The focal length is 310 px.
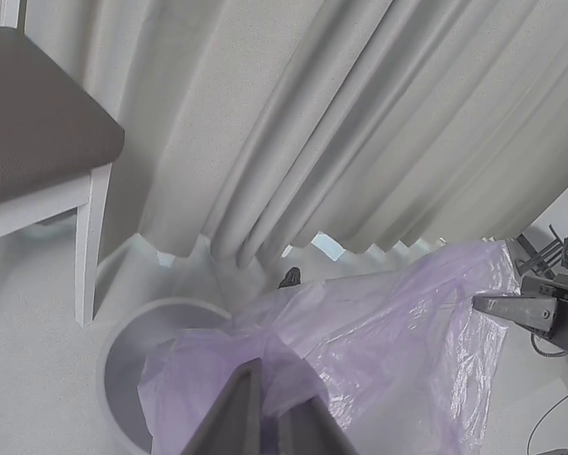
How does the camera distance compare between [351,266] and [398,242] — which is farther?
[398,242]

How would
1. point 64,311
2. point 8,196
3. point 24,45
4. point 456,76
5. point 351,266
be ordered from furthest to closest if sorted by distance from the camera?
point 351,266, point 456,76, point 64,311, point 24,45, point 8,196

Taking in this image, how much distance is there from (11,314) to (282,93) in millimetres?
669

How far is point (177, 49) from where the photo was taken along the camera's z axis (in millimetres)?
404

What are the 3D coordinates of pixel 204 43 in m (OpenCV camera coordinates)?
(-0.125, -0.296, 0.440)

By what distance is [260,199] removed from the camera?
2.215ft

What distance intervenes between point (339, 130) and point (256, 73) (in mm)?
220

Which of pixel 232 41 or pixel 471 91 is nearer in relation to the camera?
pixel 232 41

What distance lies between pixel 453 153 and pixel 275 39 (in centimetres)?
71.2

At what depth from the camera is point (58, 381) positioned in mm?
435

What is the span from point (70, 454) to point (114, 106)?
56.2 centimetres

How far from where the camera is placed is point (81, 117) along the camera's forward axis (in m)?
0.27

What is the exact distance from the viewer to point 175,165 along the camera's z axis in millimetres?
587

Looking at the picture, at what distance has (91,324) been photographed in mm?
535

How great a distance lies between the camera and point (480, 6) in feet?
1.67

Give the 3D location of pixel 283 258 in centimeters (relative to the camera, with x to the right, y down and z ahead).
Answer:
(-0.1, 9.5, 95.6)

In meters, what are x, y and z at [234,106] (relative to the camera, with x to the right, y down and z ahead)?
(-0.082, -0.205, 0.498)

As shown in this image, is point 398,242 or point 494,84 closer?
point 494,84

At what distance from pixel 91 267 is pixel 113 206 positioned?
0.19 meters

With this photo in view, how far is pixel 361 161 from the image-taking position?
884mm

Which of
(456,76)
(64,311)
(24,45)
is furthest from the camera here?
(456,76)

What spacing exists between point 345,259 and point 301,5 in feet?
2.84

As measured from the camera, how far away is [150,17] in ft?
1.01
